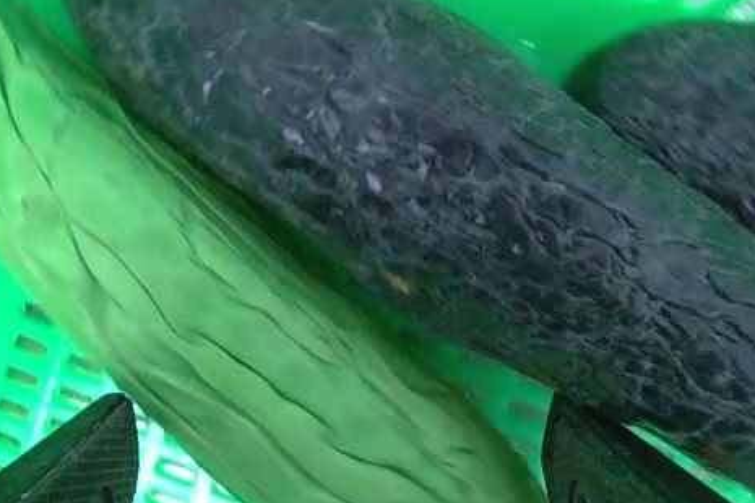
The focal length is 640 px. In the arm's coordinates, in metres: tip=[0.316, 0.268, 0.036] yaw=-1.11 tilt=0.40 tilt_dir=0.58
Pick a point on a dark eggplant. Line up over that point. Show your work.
Dark eggplant: pixel (416, 163)
Where the gripper would land: (339, 427)
Gap right in the image ≈ 0.010 m
Gap up in the image ≈ 0.040 m
Image right, in the arm's axes = (cos(yaw), sin(yaw)) = (cos(-1.11), sin(-1.11)) = (0.445, -0.896)
Image up, in the arm's axes = (-sin(yaw), cos(yaw)) = (0.896, 0.445)
Move = gap right × image right + gap up × image up = 0.010 × (0.445, -0.896) + 0.040 × (0.896, 0.445) = (0.040, 0.009) m
Goal = tip + move = (0.316, 0.268) + (0.040, 0.009) = (0.356, 0.277) m
Length of the move = √(0.040² + 0.009²) = 0.041 m
Already lined up (within 0.02 m)? 0.041 ≥ 0.02, so no
